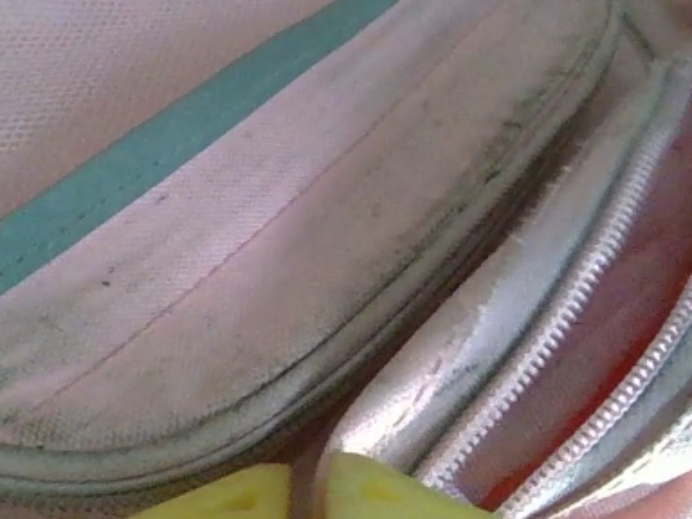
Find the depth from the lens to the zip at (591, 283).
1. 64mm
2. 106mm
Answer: 2
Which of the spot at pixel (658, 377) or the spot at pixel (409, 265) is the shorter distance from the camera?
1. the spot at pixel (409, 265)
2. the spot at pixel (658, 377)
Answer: 2
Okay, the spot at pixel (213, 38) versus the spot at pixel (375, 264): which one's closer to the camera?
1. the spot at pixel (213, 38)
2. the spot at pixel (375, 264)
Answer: 2
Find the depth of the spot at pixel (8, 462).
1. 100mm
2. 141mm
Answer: 1
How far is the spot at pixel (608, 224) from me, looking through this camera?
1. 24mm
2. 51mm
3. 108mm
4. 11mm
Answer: 3
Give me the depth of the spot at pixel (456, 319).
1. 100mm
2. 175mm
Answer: 1
